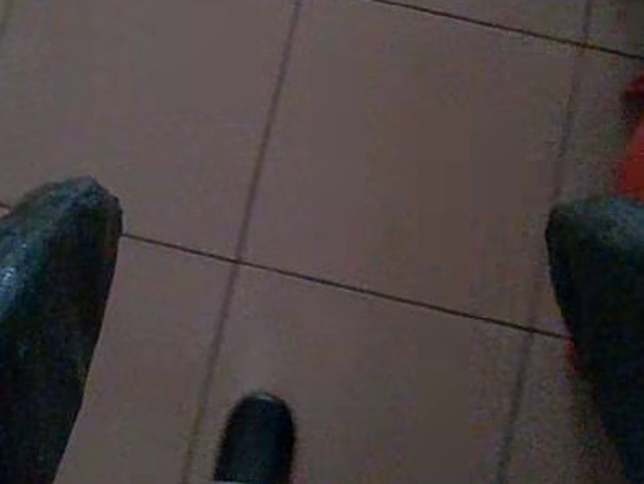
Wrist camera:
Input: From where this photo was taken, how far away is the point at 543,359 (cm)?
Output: 67.5 cm
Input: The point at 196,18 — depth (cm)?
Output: 66.0 cm
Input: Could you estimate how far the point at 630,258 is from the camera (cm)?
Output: 8.1 cm
